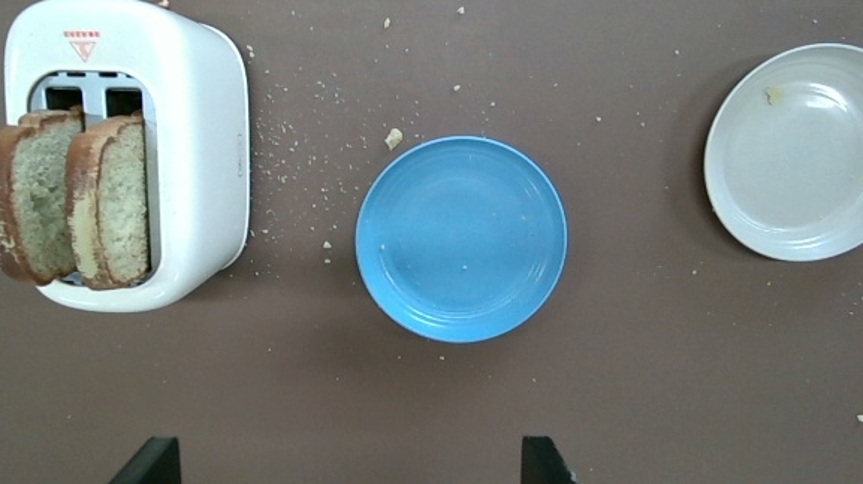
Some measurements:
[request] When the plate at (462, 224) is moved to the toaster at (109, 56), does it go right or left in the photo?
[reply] left
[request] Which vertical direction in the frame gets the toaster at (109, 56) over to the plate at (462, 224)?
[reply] down
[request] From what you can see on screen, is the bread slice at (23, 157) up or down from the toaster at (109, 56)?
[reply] down
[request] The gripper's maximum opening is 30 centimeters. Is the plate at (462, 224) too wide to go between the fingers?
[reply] no
